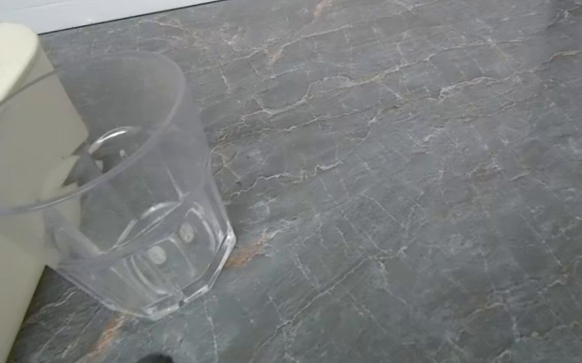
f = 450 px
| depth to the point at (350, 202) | 245 mm |
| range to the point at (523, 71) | 273 mm |
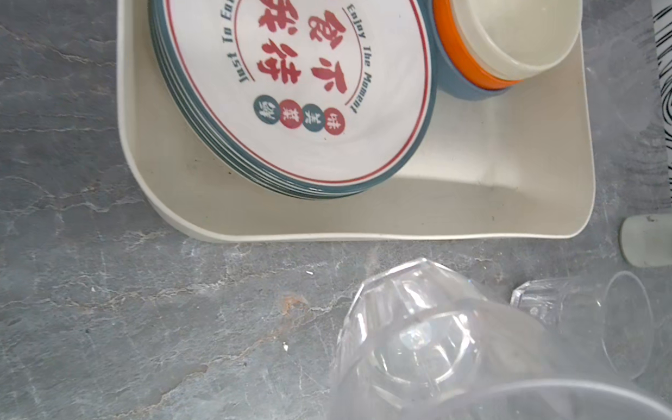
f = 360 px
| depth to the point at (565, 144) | 346 mm |
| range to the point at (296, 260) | 267 mm |
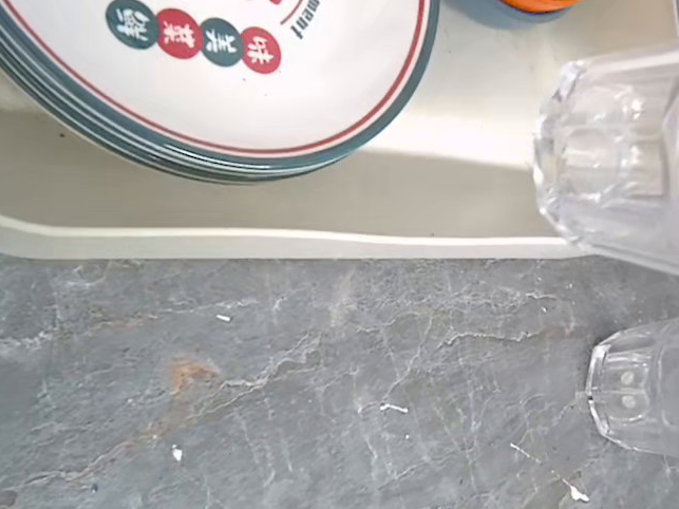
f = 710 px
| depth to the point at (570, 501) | 386 mm |
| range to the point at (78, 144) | 286 mm |
